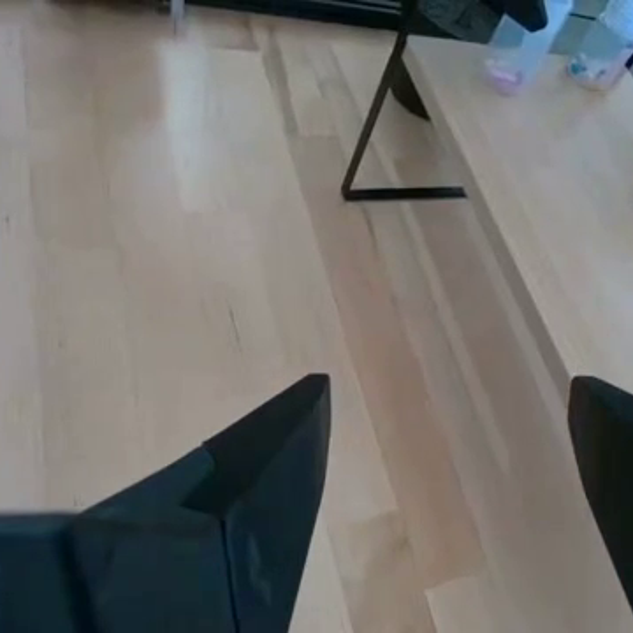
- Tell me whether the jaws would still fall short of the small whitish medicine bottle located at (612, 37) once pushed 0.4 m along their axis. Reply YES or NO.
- NO.
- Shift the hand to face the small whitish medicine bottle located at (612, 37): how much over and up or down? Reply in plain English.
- Aligning the claw with the small whitish medicine bottle located at (612, 37) in the gripper's own frame takes 0.135 m to the right and 0.096 m up.
